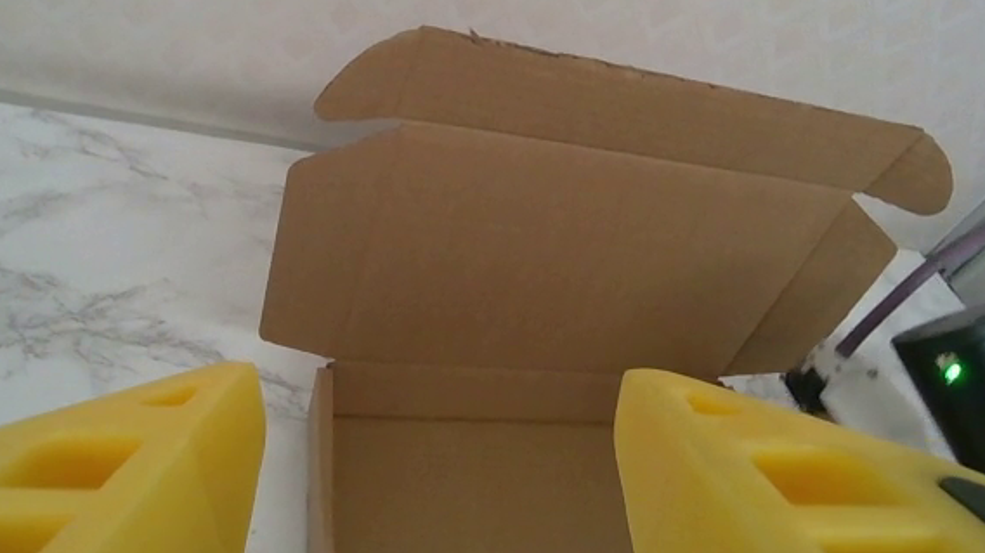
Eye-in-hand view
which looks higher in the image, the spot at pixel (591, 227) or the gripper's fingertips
The spot at pixel (591, 227).
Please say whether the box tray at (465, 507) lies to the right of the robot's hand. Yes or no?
Yes.
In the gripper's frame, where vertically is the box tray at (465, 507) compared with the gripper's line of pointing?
28.6 cm down.
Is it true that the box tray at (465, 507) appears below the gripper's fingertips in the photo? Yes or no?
Yes.
